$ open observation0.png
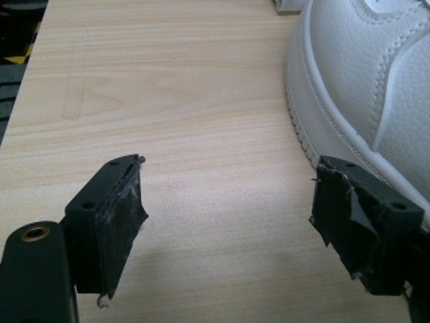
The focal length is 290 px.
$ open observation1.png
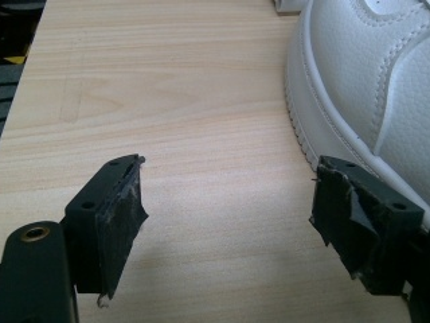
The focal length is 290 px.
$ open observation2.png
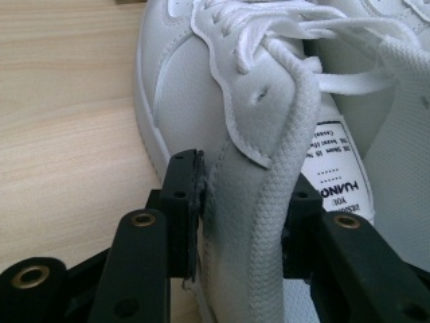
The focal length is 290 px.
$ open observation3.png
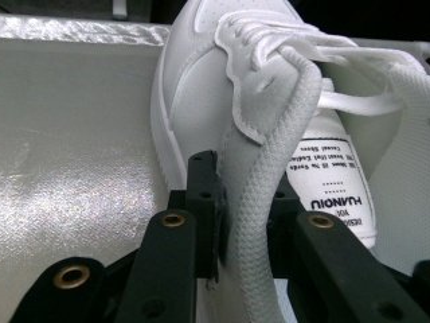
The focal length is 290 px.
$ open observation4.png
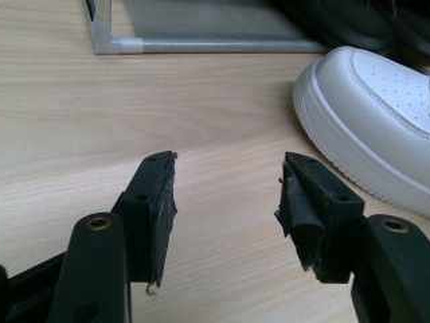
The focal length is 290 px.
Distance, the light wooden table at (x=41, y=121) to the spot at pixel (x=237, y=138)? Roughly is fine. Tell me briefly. Around 13 cm.
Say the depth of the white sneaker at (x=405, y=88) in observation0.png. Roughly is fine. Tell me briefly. 10 cm.
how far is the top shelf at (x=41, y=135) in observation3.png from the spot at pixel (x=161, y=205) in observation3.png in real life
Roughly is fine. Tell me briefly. approx 8 cm
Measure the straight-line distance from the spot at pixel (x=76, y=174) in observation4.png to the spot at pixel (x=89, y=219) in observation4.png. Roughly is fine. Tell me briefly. About 10 cm, straight-line.
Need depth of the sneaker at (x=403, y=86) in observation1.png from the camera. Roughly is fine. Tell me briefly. Roughly 10 cm from the viewpoint.
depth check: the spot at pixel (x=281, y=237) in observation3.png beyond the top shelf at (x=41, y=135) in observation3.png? nope
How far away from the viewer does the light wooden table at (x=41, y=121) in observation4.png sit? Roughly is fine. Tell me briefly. Estimated at 17 cm.
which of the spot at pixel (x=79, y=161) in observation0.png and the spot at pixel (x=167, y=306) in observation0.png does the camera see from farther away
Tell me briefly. The spot at pixel (x=79, y=161) in observation0.png is further away.
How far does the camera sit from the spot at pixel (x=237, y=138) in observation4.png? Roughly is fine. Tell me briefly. It's 21 cm away.
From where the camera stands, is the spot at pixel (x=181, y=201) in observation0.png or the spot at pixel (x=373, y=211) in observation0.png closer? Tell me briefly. It's the spot at pixel (x=373, y=211) in observation0.png.
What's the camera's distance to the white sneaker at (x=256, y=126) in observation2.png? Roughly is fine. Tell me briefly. 8 cm from the camera.
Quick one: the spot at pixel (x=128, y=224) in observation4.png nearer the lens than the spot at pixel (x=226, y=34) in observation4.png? yep
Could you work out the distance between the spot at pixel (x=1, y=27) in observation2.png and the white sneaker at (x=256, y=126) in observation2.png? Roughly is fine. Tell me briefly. 20 cm
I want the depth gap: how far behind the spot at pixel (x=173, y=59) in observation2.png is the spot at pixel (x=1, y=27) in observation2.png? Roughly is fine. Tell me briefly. 4 cm behind.
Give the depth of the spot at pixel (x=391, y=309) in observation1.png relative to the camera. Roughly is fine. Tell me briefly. Roughly 9 cm.
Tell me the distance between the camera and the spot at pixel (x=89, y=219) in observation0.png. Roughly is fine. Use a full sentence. The spot at pixel (x=89, y=219) in observation0.png sits about 6 cm away.
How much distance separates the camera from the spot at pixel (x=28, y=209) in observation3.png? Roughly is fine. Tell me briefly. The depth is 14 cm.
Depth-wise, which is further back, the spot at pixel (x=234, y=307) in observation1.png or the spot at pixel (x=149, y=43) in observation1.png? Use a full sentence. The more distant is the spot at pixel (x=149, y=43) in observation1.png.
